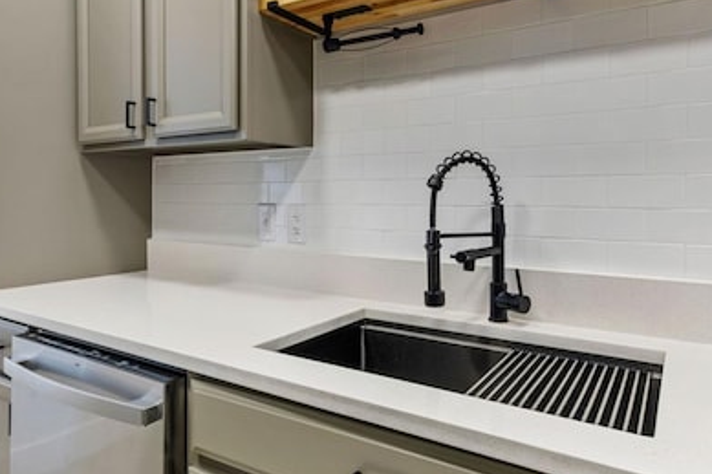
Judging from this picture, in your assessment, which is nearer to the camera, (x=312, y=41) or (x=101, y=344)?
(x=101, y=344)

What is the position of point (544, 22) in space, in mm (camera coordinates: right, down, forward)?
(499, -568, 1344)

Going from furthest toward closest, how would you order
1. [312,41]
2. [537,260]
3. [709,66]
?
1. [312,41]
2. [537,260]
3. [709,66]

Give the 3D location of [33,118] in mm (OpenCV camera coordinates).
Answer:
(-1133, -424, 1844)

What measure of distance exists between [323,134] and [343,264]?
0.44 metres

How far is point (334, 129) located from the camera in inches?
68.0

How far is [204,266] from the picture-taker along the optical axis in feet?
6.76

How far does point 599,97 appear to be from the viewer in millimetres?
1288

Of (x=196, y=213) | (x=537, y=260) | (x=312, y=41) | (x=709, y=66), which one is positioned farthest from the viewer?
(x=196, y=213)

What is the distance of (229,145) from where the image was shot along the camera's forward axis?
1728 mm

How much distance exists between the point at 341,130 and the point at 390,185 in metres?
0.26

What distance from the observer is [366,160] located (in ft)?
5.47

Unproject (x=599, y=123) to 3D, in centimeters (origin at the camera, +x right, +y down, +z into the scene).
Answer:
(61, -29, 129)

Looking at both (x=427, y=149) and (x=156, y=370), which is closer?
(x=156, y=370)

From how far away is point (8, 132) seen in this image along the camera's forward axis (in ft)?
5.83

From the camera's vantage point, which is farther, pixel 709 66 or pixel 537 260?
pixel 537 260

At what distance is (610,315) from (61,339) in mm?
1427

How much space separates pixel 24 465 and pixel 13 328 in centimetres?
38

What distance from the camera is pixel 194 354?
44.5 inches

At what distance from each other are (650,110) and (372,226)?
829 mm

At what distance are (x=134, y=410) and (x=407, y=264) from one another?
0.80 meters

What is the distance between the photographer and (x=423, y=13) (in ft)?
4.99

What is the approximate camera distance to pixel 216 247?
2019 millimetres
